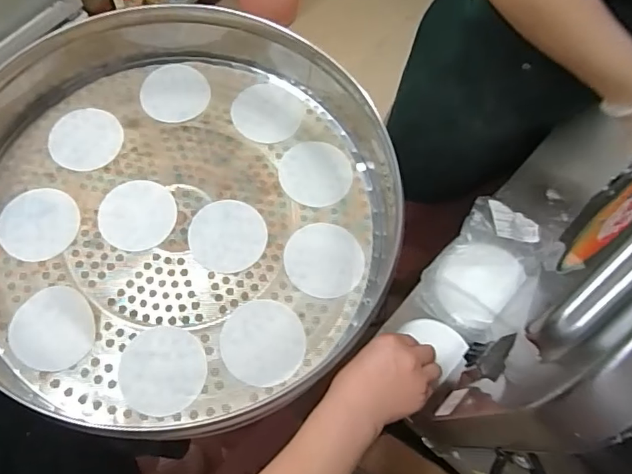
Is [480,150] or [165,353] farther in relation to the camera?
[480,150]

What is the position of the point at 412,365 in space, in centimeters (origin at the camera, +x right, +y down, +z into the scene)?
(9.0, 12.3, 47.3)

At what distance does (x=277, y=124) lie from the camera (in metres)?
0.663

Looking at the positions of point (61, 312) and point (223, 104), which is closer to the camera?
point (61, 312)

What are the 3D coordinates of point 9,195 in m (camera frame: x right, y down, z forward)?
(-0.384, -0.052, 0.565)

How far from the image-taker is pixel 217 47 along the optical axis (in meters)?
0.686

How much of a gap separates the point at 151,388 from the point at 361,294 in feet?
0.855

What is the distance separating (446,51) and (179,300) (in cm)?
47.0

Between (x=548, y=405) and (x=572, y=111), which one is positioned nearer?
(x=548, y=405)

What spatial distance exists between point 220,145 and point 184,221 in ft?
0.387

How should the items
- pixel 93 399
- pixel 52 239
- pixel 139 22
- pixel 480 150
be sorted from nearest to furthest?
pixel 93 399
pixel 52 239
pixel 139 22
pixel 480 150

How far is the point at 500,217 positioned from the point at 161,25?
0.500 meters

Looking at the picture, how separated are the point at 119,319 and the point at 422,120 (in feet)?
1.630

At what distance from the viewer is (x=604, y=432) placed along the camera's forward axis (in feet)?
0.818

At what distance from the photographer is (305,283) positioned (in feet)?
1.893

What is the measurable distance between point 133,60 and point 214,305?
1.251 ft

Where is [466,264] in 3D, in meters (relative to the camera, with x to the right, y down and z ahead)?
(0.177, 0.033, 0.604)

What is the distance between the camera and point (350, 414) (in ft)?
1.438

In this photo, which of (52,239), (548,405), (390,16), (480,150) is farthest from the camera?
(390,16)

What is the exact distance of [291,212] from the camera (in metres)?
0.612

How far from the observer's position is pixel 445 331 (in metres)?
0.577

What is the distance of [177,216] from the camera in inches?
23.28

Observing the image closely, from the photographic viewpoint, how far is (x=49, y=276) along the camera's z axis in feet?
1.769
